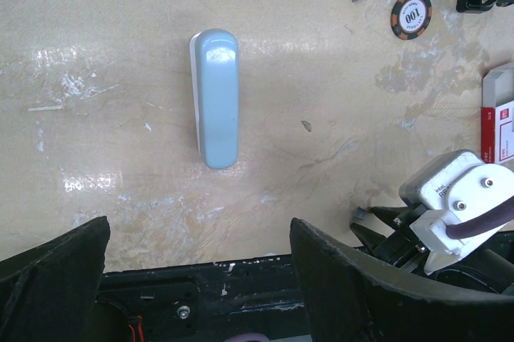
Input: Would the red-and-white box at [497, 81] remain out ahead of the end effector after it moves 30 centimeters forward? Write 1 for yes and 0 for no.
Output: 0
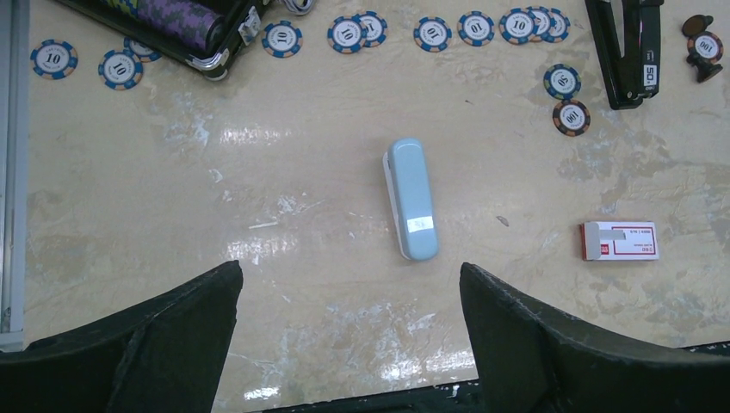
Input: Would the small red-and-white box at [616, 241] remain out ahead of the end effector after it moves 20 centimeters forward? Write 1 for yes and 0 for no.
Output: 0
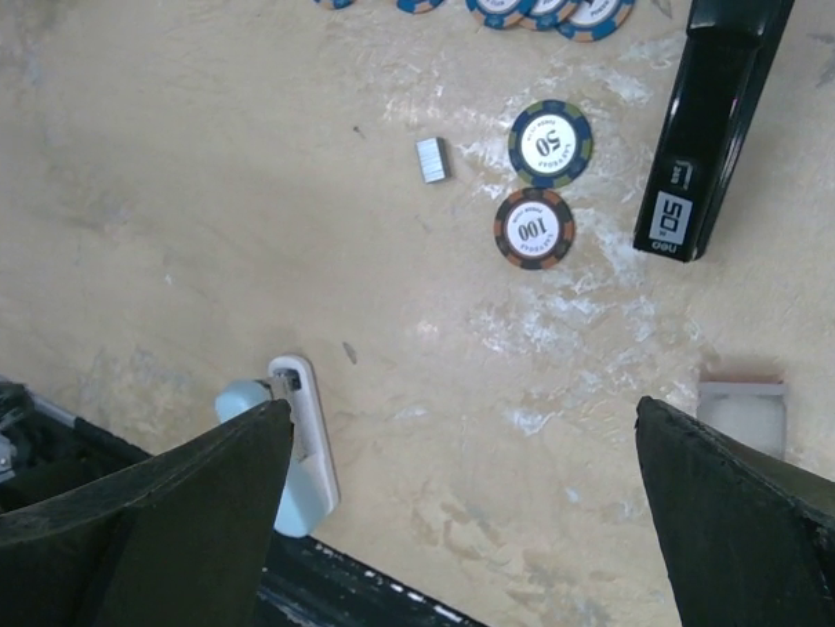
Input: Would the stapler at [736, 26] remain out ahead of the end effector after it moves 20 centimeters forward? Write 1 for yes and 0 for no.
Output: 0
